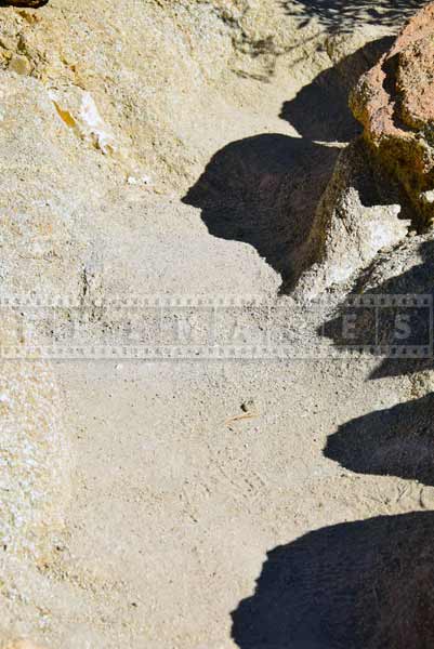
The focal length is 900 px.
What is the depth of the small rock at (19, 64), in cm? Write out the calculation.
Opposite edges: (7, 67), (31, 67)
Real span ≈ 25.5 cm
Span in pixels = 31 - 7 = 24 px
Depth = focal length × real span / span in pixels = 900 × 25.5 / 24 = 956.2 cm
